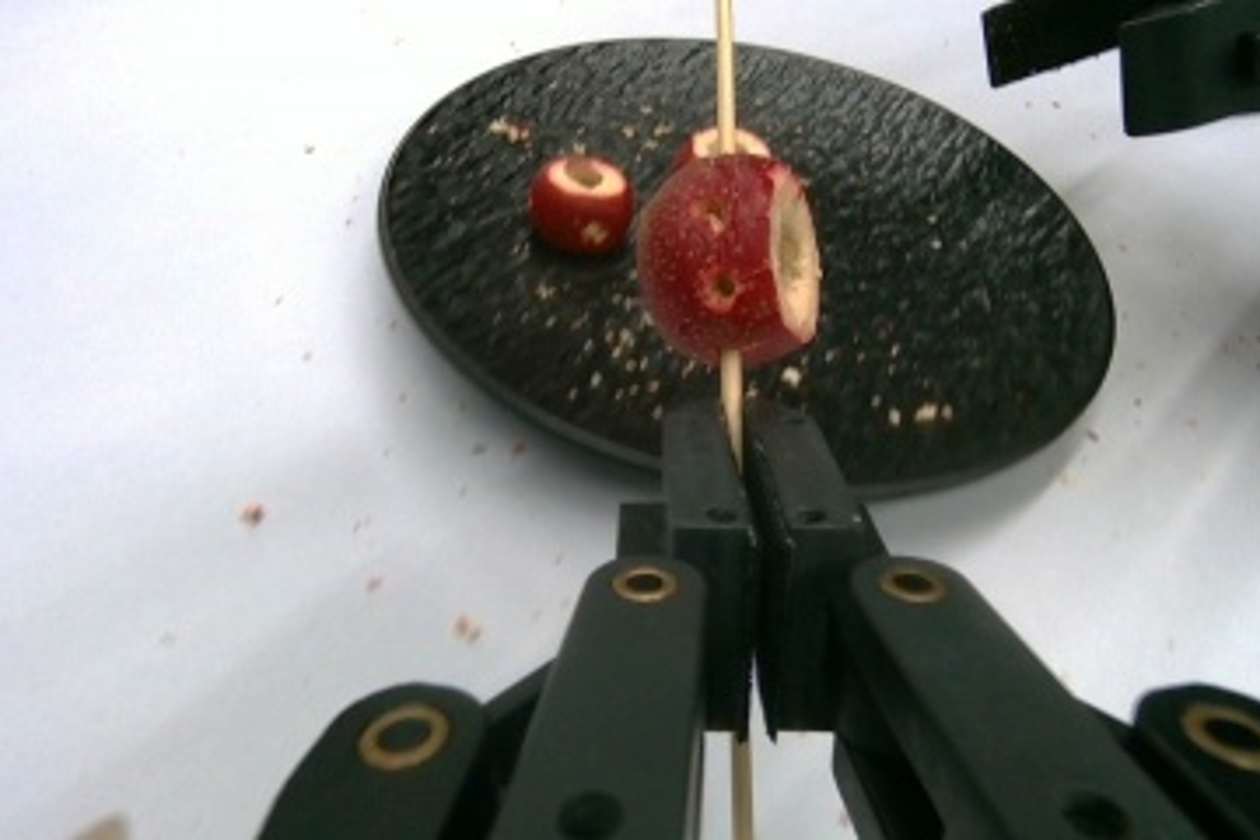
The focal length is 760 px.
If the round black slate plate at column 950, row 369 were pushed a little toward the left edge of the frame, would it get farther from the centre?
no
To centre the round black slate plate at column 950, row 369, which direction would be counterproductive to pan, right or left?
left
